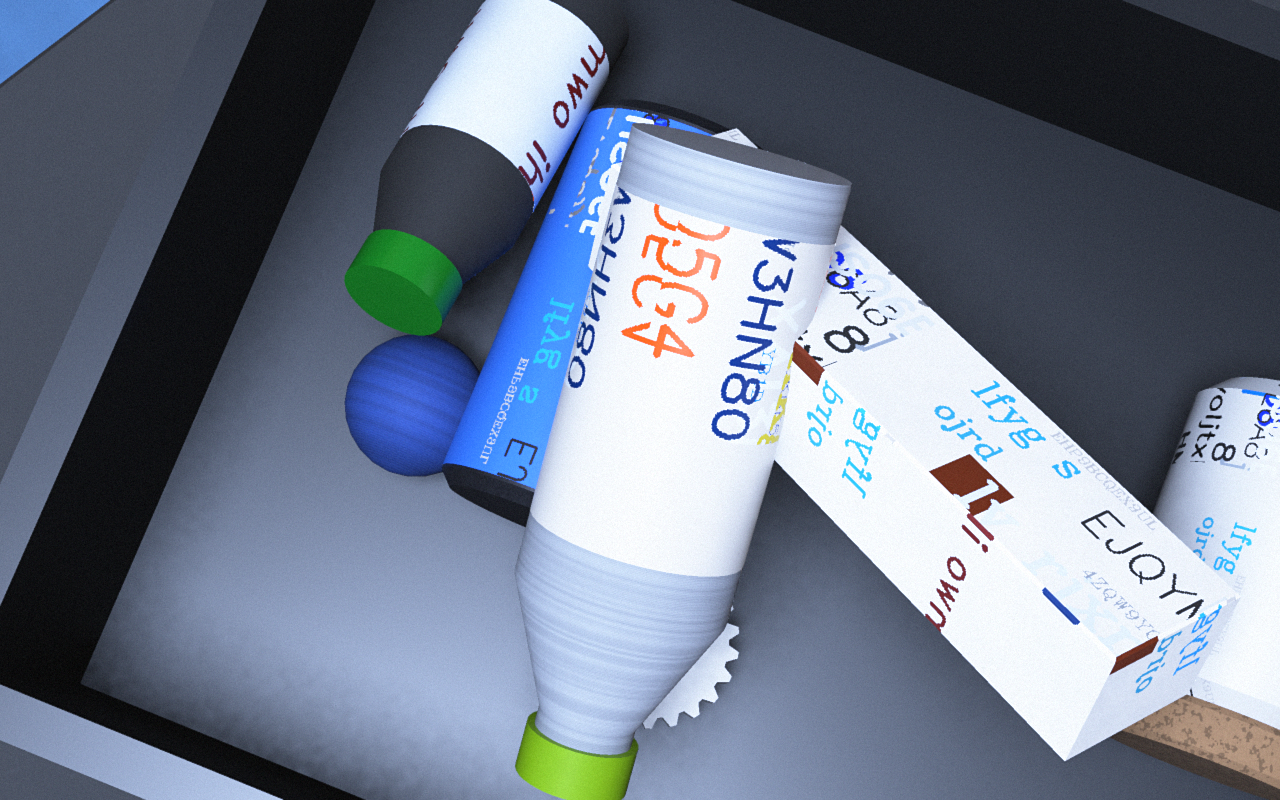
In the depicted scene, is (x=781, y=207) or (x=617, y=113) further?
(x=617, y=113)

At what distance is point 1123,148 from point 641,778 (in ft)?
0.81

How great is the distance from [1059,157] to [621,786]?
0.849 feet

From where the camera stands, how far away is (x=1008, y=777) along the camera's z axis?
0.68 metres

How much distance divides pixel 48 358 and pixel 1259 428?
36.6cm

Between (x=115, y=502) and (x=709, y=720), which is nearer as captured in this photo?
(x=115, y=502)

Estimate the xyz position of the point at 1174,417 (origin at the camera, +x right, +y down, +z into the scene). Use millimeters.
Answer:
(166, 5, 700)

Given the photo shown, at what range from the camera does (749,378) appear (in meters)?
0.54

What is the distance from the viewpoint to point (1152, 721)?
62.4 centimetres

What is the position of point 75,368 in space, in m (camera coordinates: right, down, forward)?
(-0.146, -0.008, 0.581)

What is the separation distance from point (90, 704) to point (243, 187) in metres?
0.15

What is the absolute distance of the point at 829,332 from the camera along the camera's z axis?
1.820ft

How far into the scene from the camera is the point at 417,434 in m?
0.66

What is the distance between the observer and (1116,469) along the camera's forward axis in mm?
697

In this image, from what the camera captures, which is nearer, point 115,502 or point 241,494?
point 115,502

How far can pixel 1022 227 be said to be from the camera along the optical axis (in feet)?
2.32

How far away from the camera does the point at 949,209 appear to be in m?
0.71
